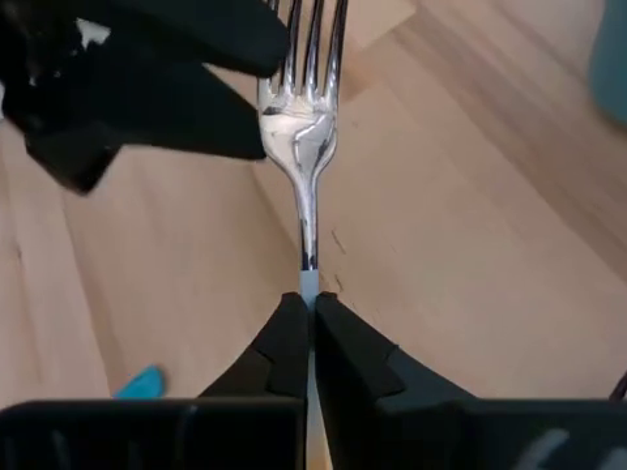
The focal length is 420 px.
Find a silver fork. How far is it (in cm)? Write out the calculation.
Pixel: (298, 109)
Edges: (264, 147), (334, 152)
Span in pixels = √((334 − 264)² + (152 − 147)²) = 70 px
Actual span ≈ 1.8 cm
Distance = focal length × actual span / span in pixels = 420 × 1.8 / 70 = 10.8 cm
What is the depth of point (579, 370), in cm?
16.8
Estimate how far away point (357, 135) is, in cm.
24.0
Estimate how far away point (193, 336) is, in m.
0.238
